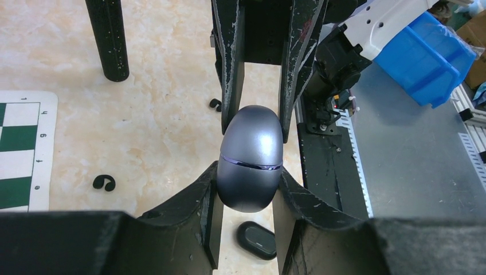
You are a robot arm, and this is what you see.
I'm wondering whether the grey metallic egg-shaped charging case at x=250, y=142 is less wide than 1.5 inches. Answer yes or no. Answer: Yes.
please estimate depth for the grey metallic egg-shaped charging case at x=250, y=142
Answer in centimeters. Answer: 9.7 centimeters.
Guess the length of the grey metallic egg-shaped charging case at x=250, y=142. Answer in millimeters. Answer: 48 millimeters.
